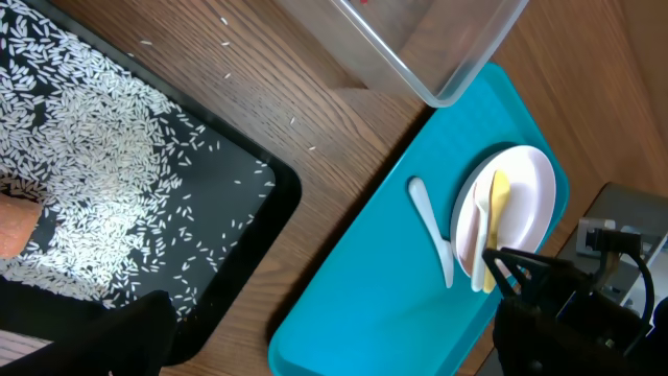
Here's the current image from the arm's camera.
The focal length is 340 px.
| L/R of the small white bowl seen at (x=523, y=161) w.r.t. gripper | right |
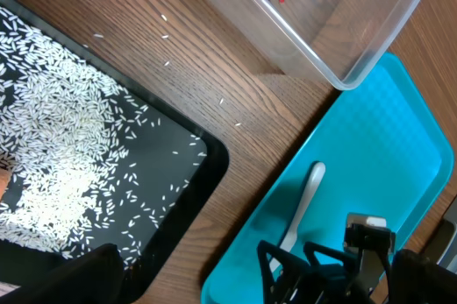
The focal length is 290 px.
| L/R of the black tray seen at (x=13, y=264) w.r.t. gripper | left |
